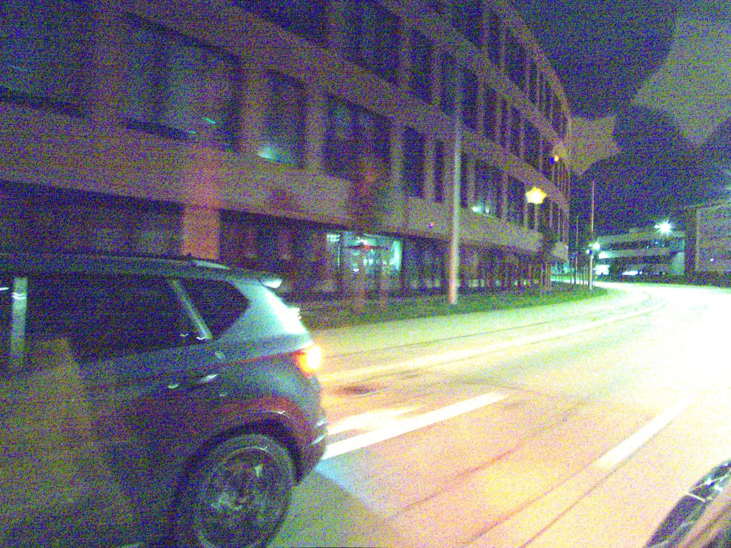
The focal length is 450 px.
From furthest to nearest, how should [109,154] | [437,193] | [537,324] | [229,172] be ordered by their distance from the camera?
[437,193]
[229,172]
[537,324]
[109,154]

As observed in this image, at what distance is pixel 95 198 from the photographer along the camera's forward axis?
12.1 m

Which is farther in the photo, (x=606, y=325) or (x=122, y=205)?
(x=606, y=325)

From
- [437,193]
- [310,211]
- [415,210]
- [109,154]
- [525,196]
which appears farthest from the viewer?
[525,196]

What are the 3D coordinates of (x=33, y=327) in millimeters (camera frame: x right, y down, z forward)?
(-1906, 296, 2485)

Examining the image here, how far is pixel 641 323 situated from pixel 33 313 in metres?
16.6

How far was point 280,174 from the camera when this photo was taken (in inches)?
567

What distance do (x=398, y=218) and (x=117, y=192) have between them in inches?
421

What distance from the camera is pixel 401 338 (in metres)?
9.22

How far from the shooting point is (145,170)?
445 inches

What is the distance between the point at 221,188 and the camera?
12.9 m

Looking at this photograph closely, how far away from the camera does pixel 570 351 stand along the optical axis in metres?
9.16

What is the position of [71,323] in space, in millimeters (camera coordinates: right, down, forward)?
(-1453, 236, 2156)

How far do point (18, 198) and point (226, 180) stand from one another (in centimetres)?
529

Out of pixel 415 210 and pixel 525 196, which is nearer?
pixel 415 210

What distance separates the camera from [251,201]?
44.7 ft

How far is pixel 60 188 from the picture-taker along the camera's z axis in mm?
11447

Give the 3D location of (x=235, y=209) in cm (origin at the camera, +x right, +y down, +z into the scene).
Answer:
(-448, -213, 1530)

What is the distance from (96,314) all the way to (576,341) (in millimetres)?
10507

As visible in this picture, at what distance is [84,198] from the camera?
11.9 meters

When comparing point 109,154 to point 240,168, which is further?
point 240,168

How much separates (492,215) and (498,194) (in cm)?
212

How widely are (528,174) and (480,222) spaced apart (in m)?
8.43
